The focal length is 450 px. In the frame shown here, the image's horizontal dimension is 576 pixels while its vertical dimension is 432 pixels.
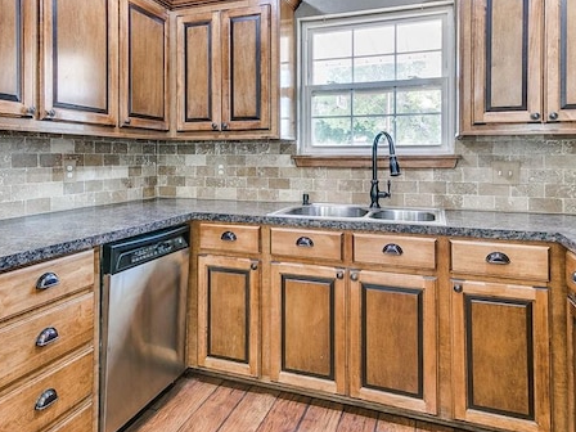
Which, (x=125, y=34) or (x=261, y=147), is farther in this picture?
(x=261, y=147)

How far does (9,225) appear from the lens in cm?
201

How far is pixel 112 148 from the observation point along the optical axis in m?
2.90

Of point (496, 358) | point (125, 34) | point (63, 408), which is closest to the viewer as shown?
point (63, 408)

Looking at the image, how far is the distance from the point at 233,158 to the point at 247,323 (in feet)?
3.97

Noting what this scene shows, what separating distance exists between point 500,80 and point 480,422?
164cm

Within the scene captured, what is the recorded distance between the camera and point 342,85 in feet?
9.70

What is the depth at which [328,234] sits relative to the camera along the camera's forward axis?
227cm

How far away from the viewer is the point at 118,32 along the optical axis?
2.39 m

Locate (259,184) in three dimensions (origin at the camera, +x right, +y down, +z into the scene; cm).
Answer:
(-20, -22, 309)

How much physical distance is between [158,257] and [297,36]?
176 cm

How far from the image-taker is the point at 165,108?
2853 mm

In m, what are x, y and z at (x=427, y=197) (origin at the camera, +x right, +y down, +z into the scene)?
(0.85, -0.12, 2.77)

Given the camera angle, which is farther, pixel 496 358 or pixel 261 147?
pixel 261 147

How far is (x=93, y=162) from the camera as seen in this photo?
2.74 metres

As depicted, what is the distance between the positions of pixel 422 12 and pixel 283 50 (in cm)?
89

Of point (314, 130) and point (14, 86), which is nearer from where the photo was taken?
point (14, 86)

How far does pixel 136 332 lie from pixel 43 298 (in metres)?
0.59

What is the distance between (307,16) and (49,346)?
2447 mm

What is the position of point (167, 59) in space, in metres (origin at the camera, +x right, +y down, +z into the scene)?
(-0.79, -1.02, 2.84)

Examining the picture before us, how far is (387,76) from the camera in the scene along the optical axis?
9.47ft

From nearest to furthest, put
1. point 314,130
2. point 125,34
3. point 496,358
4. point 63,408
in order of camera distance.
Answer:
point 63,408 → point 496,358 → point 125,34 → point 314,130

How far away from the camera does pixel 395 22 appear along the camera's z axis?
282cm
